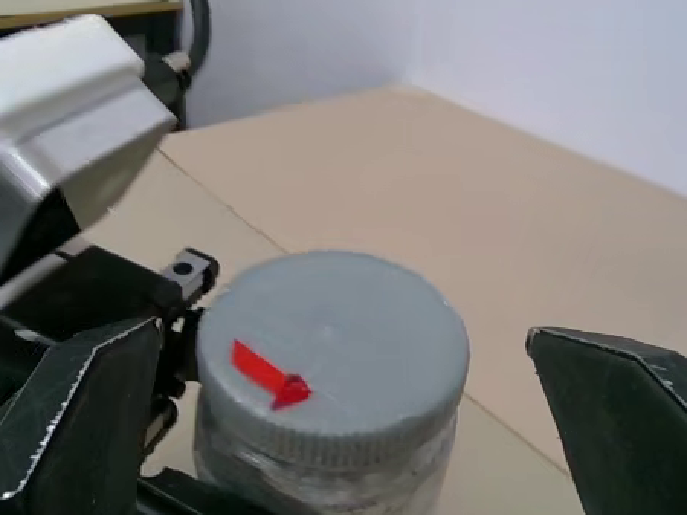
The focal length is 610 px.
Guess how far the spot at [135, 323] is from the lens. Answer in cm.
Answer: About 8.9 cm.
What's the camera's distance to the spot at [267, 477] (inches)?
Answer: About 4.3 in.
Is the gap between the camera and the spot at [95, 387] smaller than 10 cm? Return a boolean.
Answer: True
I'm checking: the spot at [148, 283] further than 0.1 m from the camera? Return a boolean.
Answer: True
